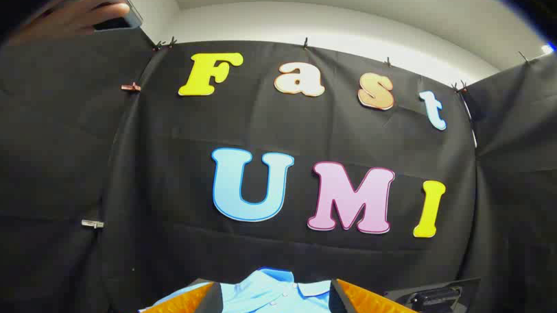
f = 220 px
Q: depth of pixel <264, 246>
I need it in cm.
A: 81.2
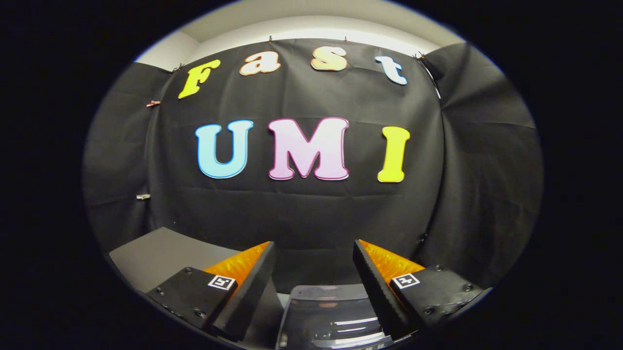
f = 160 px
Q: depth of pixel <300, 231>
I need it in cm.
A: 61.6
